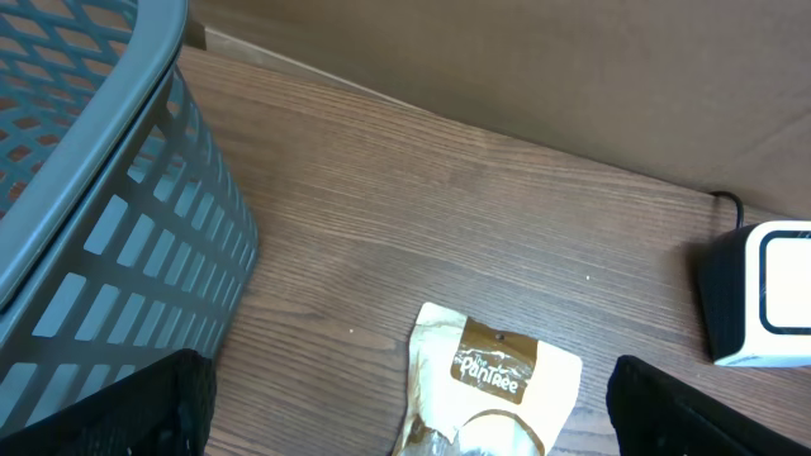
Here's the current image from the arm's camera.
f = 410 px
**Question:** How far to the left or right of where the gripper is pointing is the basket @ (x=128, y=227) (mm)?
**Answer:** Left 126mm.

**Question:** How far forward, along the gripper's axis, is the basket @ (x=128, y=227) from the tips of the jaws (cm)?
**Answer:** 10cm.

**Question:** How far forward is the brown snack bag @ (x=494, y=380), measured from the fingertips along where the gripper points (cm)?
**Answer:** 19cm.

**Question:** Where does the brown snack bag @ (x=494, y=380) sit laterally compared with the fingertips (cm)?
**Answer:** Right 8cm.

